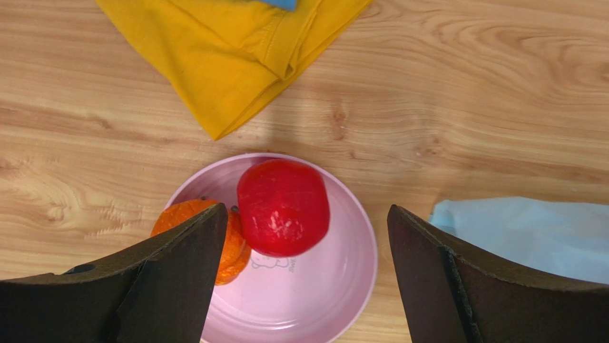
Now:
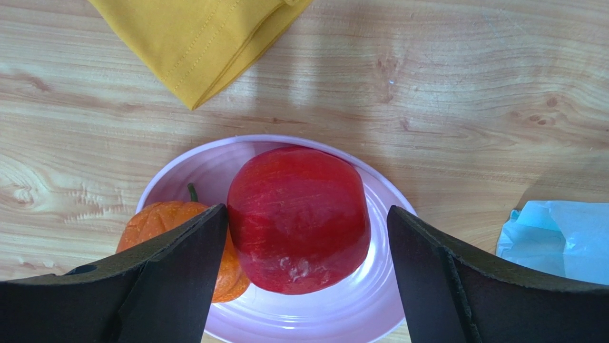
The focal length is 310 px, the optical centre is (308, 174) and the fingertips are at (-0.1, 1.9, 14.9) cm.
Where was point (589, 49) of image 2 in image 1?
[448, 111]
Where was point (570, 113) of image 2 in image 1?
[448, 147]
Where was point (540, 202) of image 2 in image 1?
[443, 206]
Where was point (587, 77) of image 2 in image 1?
[451, 126]
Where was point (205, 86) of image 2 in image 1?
[226, 125]
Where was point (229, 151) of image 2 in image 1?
[235, 170]
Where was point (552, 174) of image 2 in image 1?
[447, 187]
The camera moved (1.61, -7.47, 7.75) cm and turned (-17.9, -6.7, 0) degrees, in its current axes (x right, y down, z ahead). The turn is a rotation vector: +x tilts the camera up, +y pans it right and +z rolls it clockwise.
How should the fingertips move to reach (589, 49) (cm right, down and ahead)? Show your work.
In image 1: (448, 111)
Lens distortion: small
Without the rotation = (448, 111) rotated by (17.9, 6.7, 0) degrees = (517, -10)
Disparity in x = 517 - 589 = -72 px
Pixels from centre = 517 - 308 = 209 px
Depth = (focal length * move right - pixels from centre * move ahead) / disparity = (310 * 1.61 - 209 * 7.75) / (-72) = (499.1 - 1619.75) / (-72) = -1120.65 / (-72) = 15.6 cm
Right of the camera: about 14.3 cm
Down from the camera: about -6.4 cm
From the fingertips = (right, down, depth) - fingertips = (14.3, -6.4, 15.6) - (-0.1, 1.9, 14.9) = (14.4, -8.3, 0.7) cm
Between the fingers? no
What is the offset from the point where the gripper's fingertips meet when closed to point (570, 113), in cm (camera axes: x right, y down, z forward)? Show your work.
In image 1: (448, 147)
Lens distortion: small
Without the rotation = (448, 147) rotated by (17.9, 6.7, 0) degrees = (509, 38)
Disparity in y = 38 - 113 = -75 px
Pixels from centre = 38 - 174 = -136 px
Depth = (focal length * move down - pixels from centre * move ahead) / disparity = (310 * (-7.47) - (-136) * 7.75) / (-75) = (-2315.7 - (-1054)) / (-75) = -1261.7 / (-75) = 16.8 cm
Right of the camera: about 14.4 cm
Down from the camera: about -3.4 cm
From the fingertips = (right, down, depth) - fingertips = (14.4, -3.4, 16.8) - (-0.1, 1.9, 14.9) = (14.5, -5.3, 1.9) cm
Between the fingers? no
